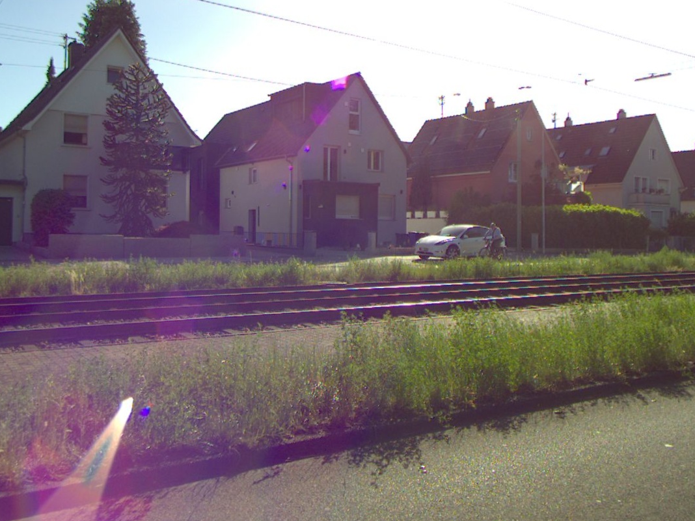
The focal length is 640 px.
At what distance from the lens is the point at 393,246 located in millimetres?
32755

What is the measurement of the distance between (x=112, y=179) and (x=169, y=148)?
5445 millimetres

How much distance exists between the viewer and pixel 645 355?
7.17m

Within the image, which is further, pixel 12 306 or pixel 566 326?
pixel 12 306

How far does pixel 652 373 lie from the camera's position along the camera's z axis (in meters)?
6.94

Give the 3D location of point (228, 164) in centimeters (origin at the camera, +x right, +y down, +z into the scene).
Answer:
(-793, -609, 4159)

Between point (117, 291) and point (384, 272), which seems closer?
point (117, 291)

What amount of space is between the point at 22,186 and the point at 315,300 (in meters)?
20.1

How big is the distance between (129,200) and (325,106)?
1462 centimetres

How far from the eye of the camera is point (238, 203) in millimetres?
40797

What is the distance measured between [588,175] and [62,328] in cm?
5523

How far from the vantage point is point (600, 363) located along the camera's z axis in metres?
6.72

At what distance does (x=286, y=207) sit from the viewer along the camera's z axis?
36409 millimetres

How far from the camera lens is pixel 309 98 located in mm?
38052

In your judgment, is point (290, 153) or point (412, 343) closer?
point (412, 343)

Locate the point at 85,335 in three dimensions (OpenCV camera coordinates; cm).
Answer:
(-349, 97, 823)

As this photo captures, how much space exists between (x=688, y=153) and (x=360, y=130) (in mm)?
58370

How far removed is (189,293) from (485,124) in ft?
130

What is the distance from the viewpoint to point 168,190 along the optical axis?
30.1 metres

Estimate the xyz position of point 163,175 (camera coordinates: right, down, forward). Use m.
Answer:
(-8.04, -3.57, 27.06)

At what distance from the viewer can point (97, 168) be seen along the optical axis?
28874 millimetres

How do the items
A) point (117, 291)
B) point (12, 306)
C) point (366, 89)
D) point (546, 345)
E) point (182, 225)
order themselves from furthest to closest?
point (366, 89) > point (182, 225) > point (117, 291) > point (12, 306) > point (546, 345)

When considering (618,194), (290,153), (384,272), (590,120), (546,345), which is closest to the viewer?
(546,345)
